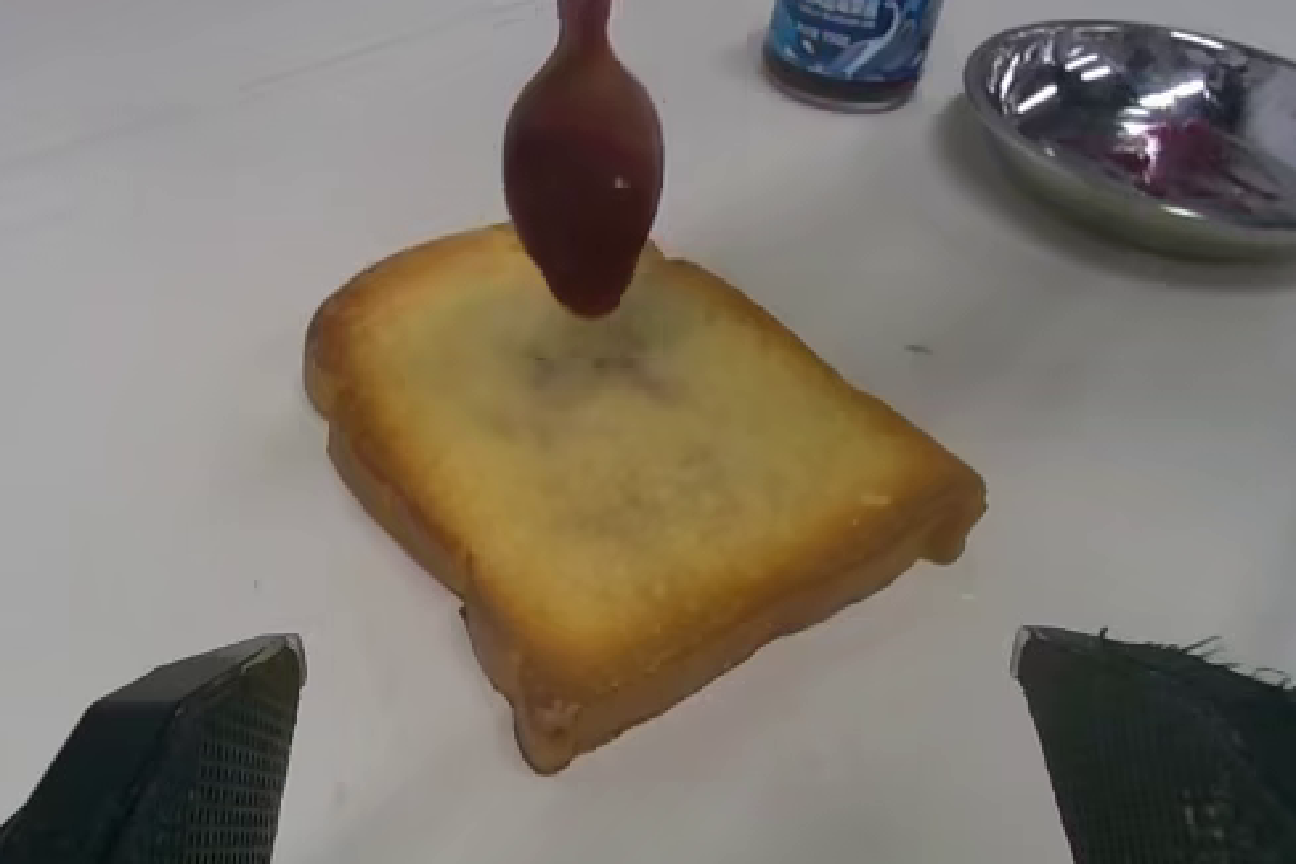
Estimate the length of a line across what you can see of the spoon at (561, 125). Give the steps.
Physical span: about 2.8 cm
Opposite edges: (507, 125), (661, 125)
Apparent span = 661 - 507 = 154 px
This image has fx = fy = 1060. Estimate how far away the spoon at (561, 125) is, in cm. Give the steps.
Depth = focal length * physical span / apparent span = 1060 * 2.8 / 154 = 19.3 cm
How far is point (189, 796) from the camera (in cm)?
7.4
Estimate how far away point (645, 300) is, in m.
0.252
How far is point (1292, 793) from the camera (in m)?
0.066
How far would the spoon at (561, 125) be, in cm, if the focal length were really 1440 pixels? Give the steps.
Depth = focal length * physical span / apparent span = 1440 * 2.8 / 154 = 26.2 cm
